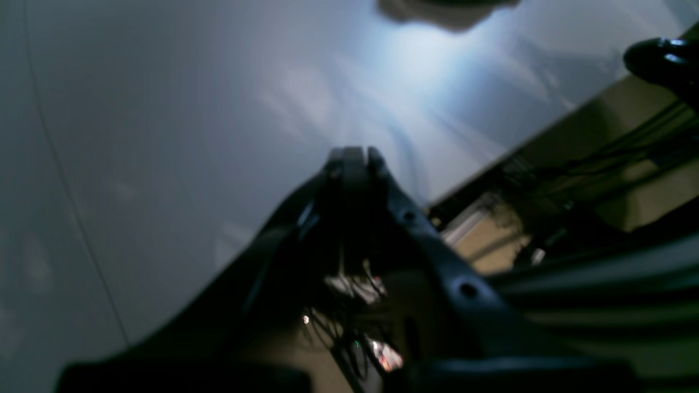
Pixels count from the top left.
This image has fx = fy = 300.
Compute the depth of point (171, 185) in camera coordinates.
Depth: 22.1 cm.
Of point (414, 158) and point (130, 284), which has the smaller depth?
I'd say point (130, 284).
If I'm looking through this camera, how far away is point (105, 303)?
Roughly 18.9 cm.
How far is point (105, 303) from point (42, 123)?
~15.3 cm
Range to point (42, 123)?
22.4 cm from the camera.
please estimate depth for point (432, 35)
I'd estimate 31.3 cm.
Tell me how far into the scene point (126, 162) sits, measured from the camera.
Somewhere near 22.2 cm.
